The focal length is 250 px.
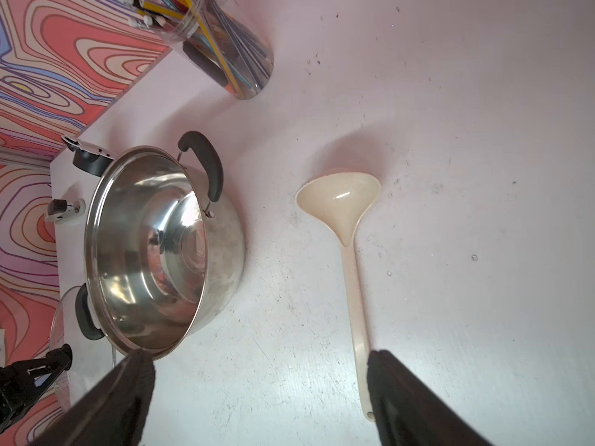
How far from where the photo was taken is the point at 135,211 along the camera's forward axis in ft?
1.324

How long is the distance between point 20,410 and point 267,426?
38.3 cm

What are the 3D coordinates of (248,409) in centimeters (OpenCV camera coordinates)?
(-7.7, 26.5, 37.3)

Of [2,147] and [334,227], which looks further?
[2,147]

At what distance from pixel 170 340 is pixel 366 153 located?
13.25 inches

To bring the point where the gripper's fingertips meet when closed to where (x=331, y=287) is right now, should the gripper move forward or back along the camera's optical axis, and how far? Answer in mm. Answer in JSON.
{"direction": "forward", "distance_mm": 238}

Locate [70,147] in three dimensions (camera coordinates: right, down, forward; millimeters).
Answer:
(-441, -137, 427)

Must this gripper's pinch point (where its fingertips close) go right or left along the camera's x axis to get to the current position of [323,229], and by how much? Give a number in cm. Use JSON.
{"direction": "right", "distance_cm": 4.3}

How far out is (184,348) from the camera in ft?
1.399

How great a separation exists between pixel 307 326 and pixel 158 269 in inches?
11.59

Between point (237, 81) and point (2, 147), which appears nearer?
point (237, 81)

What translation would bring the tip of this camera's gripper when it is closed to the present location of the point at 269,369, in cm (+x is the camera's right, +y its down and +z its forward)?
(-3.1, 14.9, 26.8)

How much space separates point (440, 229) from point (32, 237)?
962 mm

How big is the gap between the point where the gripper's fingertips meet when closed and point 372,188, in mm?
232

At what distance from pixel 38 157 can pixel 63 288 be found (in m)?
0.383

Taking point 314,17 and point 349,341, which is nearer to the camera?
point 349,341

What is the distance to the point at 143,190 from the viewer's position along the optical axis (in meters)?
0.390

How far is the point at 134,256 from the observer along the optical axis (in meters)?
0.413

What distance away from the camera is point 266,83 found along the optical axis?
37.3cm

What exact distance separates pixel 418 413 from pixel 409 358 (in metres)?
0.251

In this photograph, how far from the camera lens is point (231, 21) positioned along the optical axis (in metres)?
0.290

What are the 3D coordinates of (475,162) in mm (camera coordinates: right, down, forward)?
(177, -57, 281)

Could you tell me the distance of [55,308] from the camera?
0.627 m

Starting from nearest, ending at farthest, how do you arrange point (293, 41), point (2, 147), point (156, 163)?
point (156, 163)
point (293, 41)
point (2, 147)

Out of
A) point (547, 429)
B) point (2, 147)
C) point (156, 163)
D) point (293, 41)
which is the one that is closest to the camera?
point (547, 429)

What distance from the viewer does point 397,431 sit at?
8.8 centimetres

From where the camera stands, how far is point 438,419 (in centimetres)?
7.2
